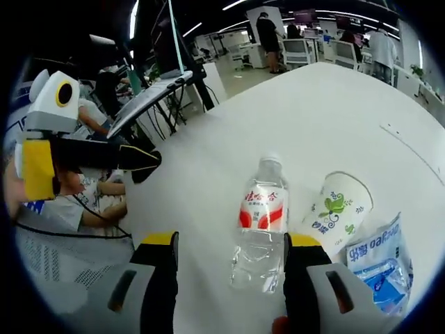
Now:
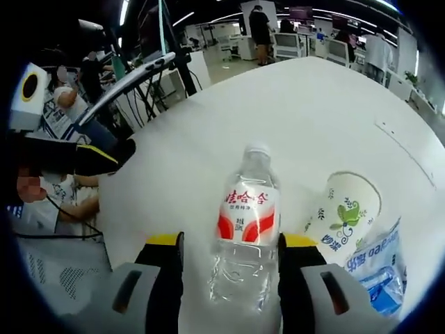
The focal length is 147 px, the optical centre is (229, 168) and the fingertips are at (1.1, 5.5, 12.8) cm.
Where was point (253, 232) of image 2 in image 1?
[266, 221]
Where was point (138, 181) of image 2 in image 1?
[165, 189]
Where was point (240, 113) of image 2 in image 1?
[255, 125]
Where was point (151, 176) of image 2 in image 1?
[178, 184]
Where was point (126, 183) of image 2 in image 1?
[153, 191]
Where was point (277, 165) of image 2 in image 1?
[287, 170]
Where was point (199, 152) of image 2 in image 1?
[219, 162]
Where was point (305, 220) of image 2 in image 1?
[307, 212]
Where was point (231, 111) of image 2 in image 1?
[247, 124]
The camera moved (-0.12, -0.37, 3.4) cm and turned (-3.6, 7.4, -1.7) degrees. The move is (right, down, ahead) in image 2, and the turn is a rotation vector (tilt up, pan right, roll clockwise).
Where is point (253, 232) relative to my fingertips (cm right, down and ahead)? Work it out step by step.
Match in image 1: (266, 221)
Lens distortion: small
Corrected for the turn = (266, 221) rotated by (3.6, -7.4, 1.7) degrees = (244, 210)
Parallax in y = 210 - 232 = -22 px
Pixels from centre = 210 - 168 = 42 px
Depth = (focal length · move down - pixels from centre · move ahead) / parallax = (147 · (-0.37) - 42 · 3.4) / (-22) = (-54.39 - 142.8) / (-22) = -197.19 / (-22) = 9.0 cm
Right of the camera ≈ 1.6 cm
Down from the camera ≈ 4.2 cm
Offset = (right, down, depth) - fingertips = (1.6, 4.2, 9.0) - (1.1, 5.5, 12.8) = (0.5, -1.3, -3.8) cm
Between the fingers? maybe
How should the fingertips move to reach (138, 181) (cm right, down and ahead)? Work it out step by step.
Match in image 1: (165, 189)
Lens distortion: too large to triangulate
Depth ≈ 22.2 cm
Right of the camera ≈ -16.1 cm
Down from the camera ≈ 2.3 cm
Offset = (right, down, depth) - fingertips = (-16.1, 2.3, 22.2) - (1.1, 5.5, 12.8) = (-17.2, -3.2, 9.4) cm
Between the fingers? no
